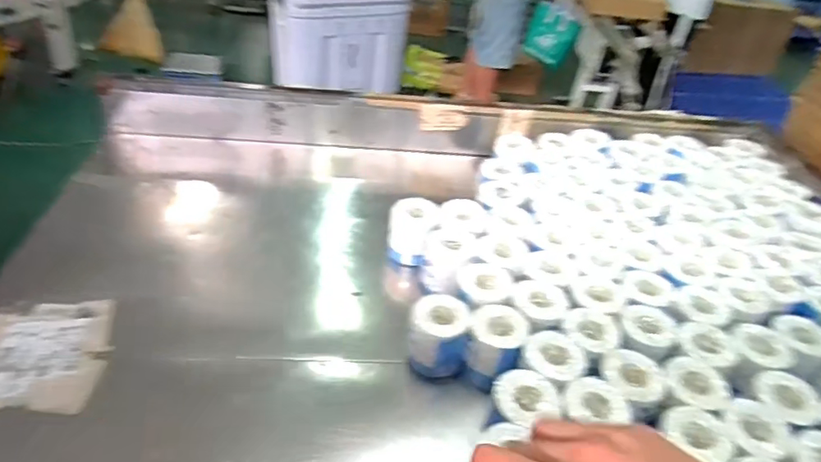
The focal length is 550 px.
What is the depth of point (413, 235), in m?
1.137
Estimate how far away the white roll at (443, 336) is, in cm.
97.7
